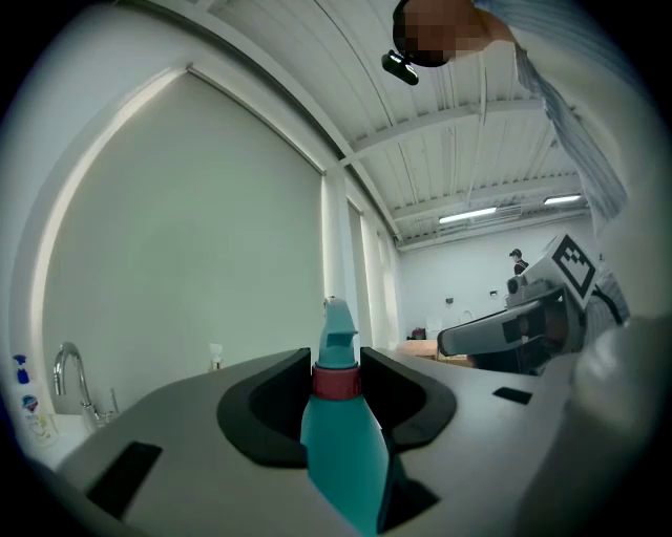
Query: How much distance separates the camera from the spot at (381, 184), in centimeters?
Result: 226.2 cm.
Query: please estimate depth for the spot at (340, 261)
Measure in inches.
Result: 51.8 in.
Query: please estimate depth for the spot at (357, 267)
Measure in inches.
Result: 78.8 in.
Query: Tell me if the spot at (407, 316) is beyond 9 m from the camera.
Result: No.
